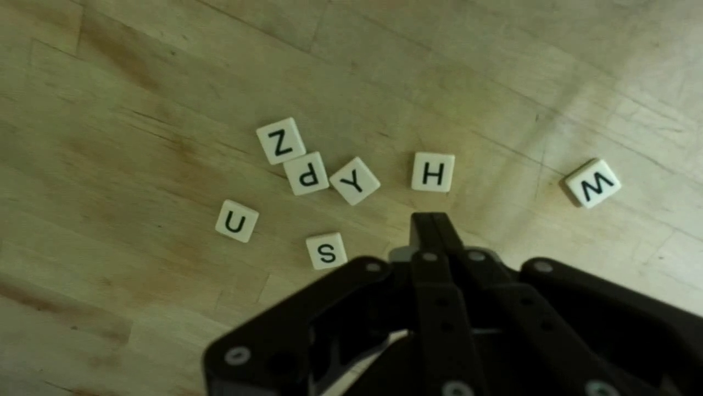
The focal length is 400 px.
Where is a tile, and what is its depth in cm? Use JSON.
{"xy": [355, 182], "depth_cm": 19.7}
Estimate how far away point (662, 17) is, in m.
0.166
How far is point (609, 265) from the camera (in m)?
0.211
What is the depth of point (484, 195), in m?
0.200
